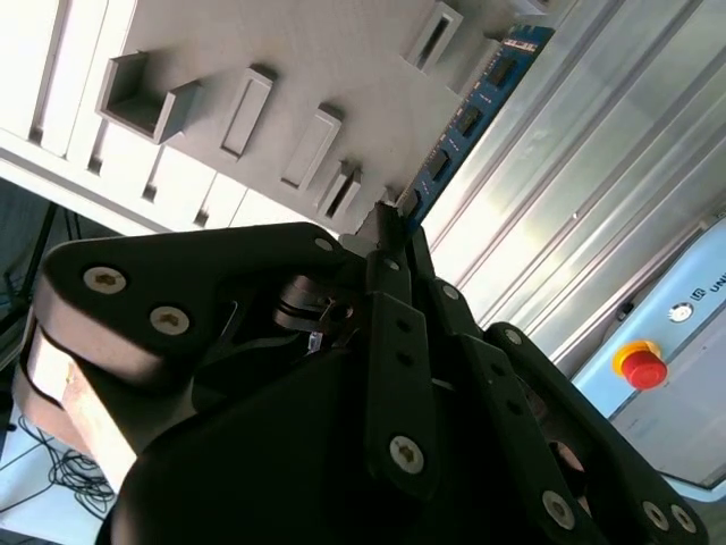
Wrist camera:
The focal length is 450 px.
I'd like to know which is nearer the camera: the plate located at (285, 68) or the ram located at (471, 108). the ram
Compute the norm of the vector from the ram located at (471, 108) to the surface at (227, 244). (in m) about 0.096 meters
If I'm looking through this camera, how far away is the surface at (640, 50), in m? about 0.273 meters
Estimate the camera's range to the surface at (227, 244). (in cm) about 9.9 centimeters
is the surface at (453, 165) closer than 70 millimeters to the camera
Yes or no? no
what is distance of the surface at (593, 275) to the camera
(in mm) about 353 millimeters
